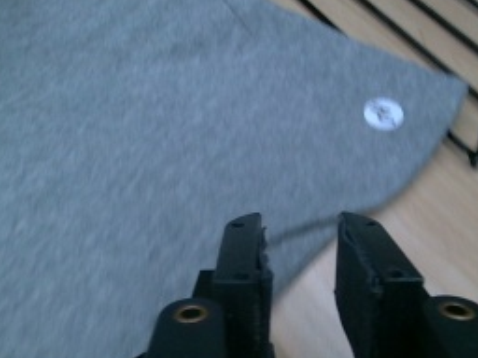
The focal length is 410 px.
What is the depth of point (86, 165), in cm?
16.7
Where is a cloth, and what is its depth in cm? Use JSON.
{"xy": [98, 122], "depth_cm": 17.9}
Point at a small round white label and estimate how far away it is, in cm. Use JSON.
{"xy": [383, 114], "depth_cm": 19.5}
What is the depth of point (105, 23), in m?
0.214
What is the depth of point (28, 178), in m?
0.162
